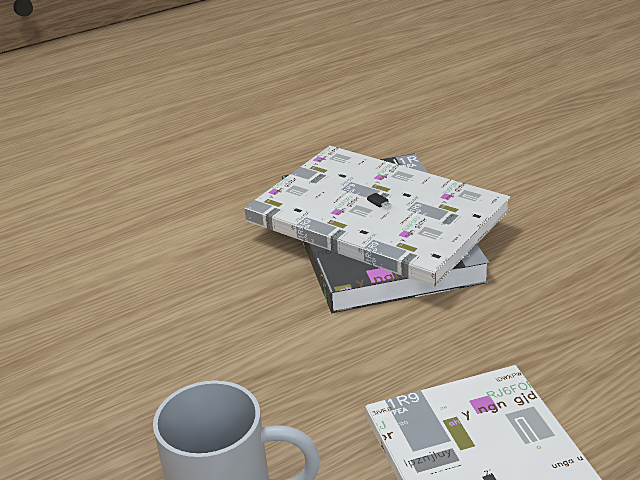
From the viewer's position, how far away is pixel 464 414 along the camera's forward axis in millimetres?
711

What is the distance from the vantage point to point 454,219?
88.7 centimetres

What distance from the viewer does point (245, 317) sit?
84.6 centimetres

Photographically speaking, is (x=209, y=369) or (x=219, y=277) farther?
(x=219, y=277)

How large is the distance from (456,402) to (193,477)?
22.3cm

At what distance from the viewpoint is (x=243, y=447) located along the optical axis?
1.967ft

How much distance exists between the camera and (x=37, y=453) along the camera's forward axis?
0.722 metres

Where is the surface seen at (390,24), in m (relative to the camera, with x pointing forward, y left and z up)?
(1.416, -0.106, 0.323)

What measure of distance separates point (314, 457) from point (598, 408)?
239 millimetres

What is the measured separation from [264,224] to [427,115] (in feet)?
1.079

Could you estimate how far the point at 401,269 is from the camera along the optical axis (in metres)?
0.841

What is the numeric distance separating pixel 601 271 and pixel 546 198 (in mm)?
134

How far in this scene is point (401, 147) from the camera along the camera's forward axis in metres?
1.093

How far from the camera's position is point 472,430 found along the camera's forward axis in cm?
69.7

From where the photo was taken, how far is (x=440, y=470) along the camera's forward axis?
0.667 meters

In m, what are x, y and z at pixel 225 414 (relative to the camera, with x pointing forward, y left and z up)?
(0.660, 0.066, -0.122)

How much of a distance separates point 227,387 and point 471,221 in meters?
0.336

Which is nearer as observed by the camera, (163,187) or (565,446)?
(565,446)

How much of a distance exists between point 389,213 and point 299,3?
2.344 feet

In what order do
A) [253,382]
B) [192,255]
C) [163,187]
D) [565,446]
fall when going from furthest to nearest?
[163,187], [192,255], [253,382], [565,446]

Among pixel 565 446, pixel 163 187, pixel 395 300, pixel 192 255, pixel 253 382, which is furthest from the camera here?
pixel 163 187

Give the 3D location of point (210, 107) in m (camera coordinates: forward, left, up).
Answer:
(1.214, 0.141, 0.170)
